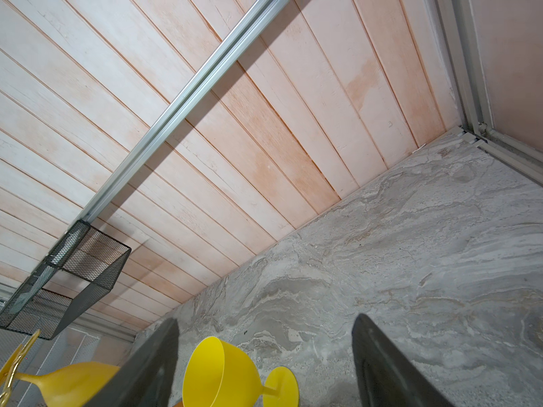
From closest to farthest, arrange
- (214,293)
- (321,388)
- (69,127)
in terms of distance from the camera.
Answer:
(321,388) → (69,127) → (214,293)

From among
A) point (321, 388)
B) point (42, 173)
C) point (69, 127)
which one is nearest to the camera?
point (321, 388)

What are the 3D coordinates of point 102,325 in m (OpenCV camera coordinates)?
(-0.612, 0.413, 0.801)

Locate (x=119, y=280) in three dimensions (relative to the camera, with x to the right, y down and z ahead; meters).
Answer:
(-0.485, 0.230, 0.707)

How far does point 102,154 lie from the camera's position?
0.47m

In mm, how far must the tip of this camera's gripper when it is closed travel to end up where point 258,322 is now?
459

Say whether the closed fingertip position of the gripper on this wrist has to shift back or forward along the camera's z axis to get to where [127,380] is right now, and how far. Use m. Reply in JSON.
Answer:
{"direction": "back", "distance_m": 0.033}

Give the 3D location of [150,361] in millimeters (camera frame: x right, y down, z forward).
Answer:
(-39, 47, 71)

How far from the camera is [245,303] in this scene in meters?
0.57

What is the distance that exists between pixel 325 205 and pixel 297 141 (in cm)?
17.7

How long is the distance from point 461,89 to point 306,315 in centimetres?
45.9

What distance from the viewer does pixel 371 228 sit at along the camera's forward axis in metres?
0.45

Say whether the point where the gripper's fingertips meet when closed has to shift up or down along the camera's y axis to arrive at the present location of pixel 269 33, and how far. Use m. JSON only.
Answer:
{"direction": "up", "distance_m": 0.299}

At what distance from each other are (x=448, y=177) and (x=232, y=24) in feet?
1.41

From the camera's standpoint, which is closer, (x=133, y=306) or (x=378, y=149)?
(x=378, y=149)

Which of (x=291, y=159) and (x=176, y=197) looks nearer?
(x=291, y=159)

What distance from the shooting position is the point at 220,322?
1.939 ft

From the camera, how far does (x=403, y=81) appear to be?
400mm

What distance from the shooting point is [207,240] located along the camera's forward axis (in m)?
0.63

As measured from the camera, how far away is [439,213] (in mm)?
386

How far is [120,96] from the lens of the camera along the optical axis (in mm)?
406

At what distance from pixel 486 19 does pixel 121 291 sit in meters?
1.02

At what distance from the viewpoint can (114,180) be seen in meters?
0.46

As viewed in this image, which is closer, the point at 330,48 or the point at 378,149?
the point at 330,48

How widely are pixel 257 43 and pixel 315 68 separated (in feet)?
0.34

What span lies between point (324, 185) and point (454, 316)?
1.008ft

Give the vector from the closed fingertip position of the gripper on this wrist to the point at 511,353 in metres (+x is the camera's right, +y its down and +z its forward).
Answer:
(0.264, 0.103, 0.165)
